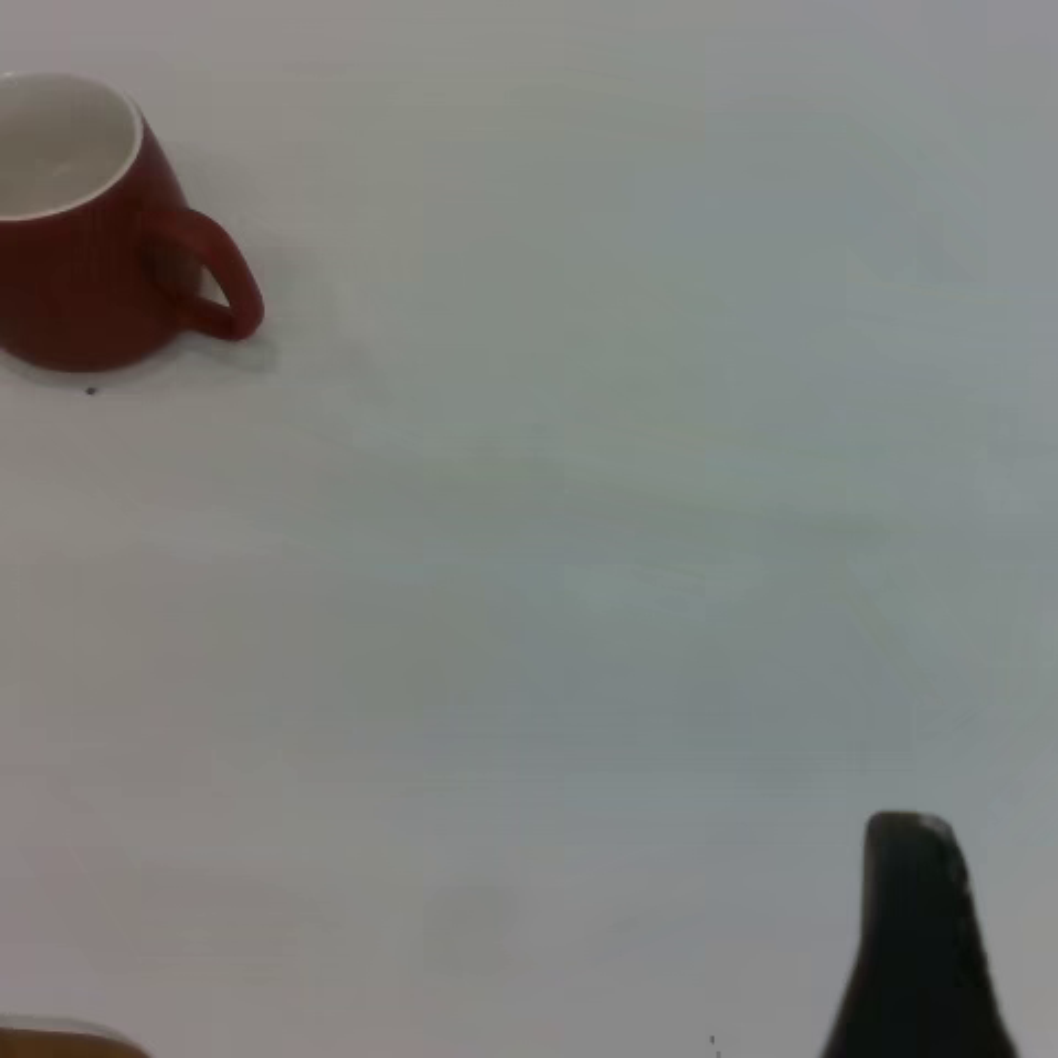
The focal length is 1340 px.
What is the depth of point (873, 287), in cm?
61.2
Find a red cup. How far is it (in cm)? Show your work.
Pixel: (104, 252)
Endpoints: (131, 102), (131, 362)
Apparent size = 362 - 102 = 260 px
Physical size: about 10.3 cm
Distance = focal length * physical size / apparent size = 1340 * 10.3 / 260 = 53.1 cm
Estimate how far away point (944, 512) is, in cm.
55.6
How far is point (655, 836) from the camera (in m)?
0.48
